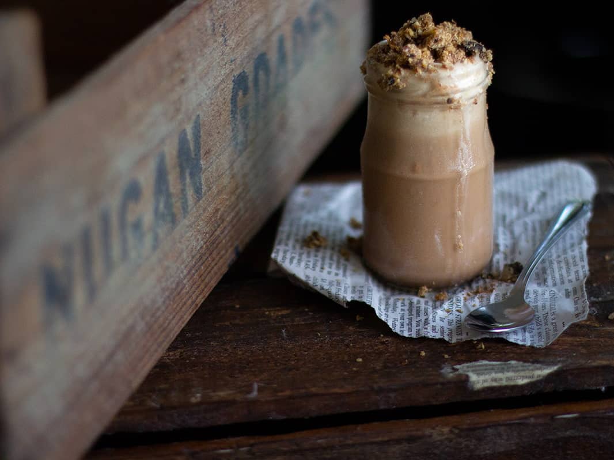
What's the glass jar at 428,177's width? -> 6.6cm.
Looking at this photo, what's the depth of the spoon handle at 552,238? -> 65.1cm.
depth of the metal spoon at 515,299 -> 59.8cm.
